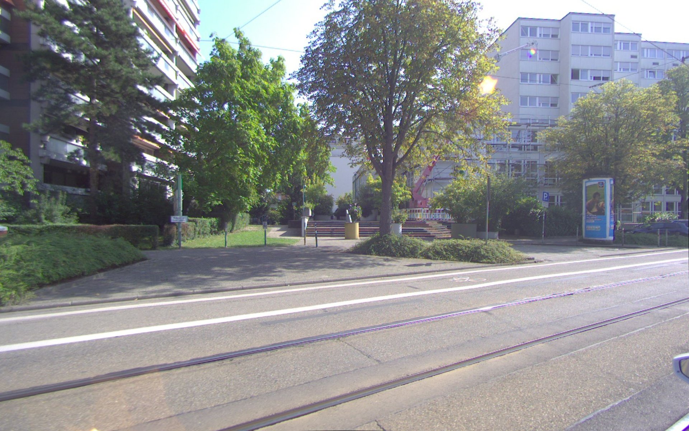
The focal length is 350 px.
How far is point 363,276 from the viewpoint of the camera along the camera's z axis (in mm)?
9201

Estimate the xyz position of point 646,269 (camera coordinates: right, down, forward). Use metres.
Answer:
(8.59, 1.42, 10.14)

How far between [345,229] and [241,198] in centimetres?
668

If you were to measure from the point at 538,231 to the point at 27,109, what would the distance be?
3259 centimetres

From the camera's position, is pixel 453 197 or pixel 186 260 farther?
pixel 453 197

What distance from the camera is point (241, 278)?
8.25m

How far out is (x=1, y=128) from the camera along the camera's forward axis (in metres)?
17.7

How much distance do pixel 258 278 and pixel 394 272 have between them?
3.83m

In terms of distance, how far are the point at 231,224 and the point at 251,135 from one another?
23.0 ft

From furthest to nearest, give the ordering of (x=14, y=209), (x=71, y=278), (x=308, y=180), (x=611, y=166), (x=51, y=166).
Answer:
1. (x=308, y=180)
2. (x=611, y=166)
3. (x=51, y=166)
4. (x=14, y=209)
5. (x=71, y=278)

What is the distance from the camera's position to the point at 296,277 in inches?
339

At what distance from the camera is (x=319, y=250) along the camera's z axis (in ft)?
43.5

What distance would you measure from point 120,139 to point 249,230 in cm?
845

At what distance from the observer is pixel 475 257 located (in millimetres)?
12602

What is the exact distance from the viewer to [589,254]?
48.8 feet

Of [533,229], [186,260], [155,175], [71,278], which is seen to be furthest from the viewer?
[533,229]

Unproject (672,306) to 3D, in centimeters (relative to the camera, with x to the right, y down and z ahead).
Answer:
(540, 140, 587)

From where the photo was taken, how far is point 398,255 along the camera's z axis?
12.7 m

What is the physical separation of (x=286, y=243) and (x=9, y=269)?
32.8 ft

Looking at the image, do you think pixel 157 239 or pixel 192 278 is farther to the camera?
pixel 157 239

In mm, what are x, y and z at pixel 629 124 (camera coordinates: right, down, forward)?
(17584, -5575, 22024)

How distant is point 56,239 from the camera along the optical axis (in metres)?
8.04

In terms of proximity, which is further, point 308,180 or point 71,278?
point 308,180
